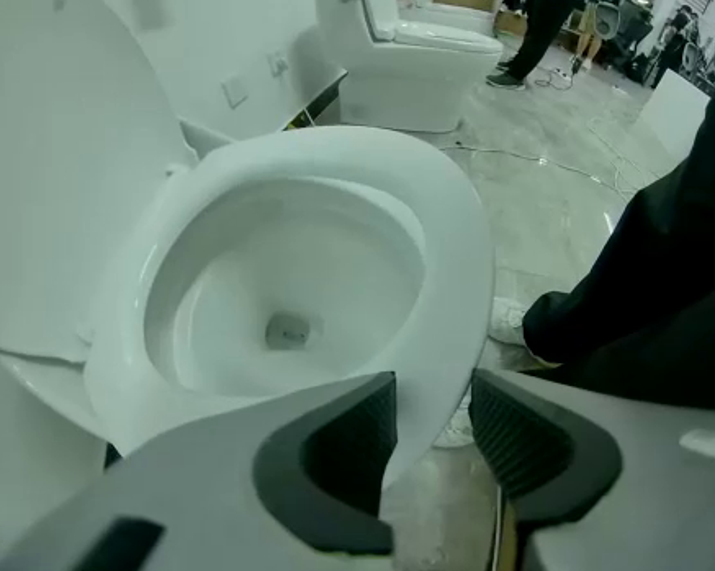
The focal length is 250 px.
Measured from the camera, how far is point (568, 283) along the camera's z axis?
0.576 metres

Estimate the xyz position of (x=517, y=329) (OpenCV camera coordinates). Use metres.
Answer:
(0.385, 0.120, 0.521)

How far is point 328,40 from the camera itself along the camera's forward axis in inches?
27.13

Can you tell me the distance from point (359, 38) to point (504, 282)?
39.17 inches

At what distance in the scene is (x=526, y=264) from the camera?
2.071 feet

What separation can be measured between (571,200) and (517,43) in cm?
292.9

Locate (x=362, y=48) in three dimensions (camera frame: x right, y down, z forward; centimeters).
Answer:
(-3.7, -86.1, 68.6)

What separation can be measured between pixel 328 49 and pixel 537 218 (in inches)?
40.46

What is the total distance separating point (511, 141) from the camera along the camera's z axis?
34.84 inches

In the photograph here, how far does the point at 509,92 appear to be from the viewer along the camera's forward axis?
1.106m

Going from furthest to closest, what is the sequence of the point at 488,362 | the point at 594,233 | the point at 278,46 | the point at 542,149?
the point at 542,149 > the point at 278,46 > the point at 594,233 > the point at 488,362

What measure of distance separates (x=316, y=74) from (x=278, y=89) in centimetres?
28.9

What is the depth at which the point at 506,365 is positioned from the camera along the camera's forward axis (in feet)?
1.729

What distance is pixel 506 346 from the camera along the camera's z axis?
1.793ft

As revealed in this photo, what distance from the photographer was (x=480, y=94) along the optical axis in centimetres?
110.2

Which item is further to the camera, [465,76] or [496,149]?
[496,149]

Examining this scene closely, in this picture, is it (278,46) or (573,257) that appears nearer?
(573,257)

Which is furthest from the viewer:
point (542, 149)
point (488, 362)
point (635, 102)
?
point (635, 102)

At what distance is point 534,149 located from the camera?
0.847 m

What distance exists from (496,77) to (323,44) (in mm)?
1261

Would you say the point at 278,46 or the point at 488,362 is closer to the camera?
the point at 488,362

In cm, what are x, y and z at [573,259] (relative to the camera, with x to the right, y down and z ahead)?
(69.4, -7.1, 60.3)

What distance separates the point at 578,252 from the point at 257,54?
1321 millimetres
